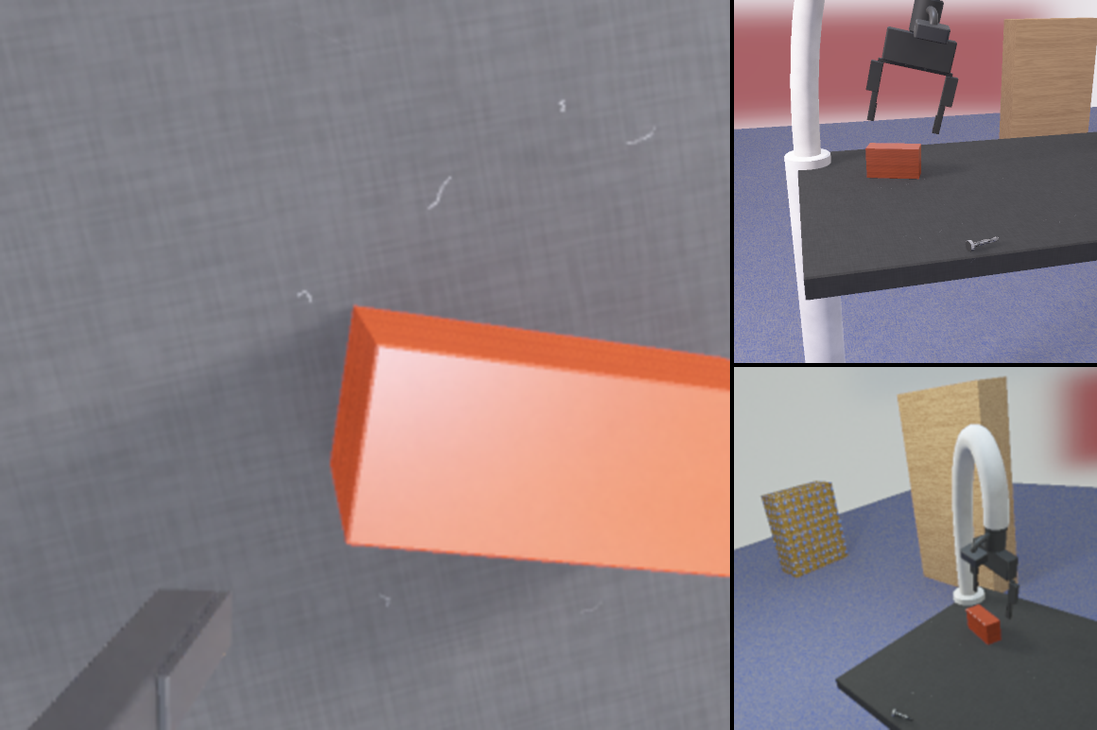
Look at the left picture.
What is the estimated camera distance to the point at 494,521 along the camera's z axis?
19.6 cm

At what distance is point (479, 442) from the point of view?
7.58 inches

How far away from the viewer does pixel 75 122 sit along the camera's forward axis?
0.230 metres

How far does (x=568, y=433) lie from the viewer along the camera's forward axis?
19.4cm

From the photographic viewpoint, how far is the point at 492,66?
234 mm

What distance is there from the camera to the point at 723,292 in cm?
24.9

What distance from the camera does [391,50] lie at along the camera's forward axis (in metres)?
0.232

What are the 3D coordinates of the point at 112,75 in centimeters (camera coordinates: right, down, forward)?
(-5.4, -6.2, 22.8)

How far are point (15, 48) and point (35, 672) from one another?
141mm

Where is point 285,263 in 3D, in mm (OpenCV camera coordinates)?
(-18, -23, 239)

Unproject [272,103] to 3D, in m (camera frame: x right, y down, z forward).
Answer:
(-0.020, -0.058, 0.232)

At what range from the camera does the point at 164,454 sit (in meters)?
0.245

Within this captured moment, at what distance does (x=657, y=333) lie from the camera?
250 mm
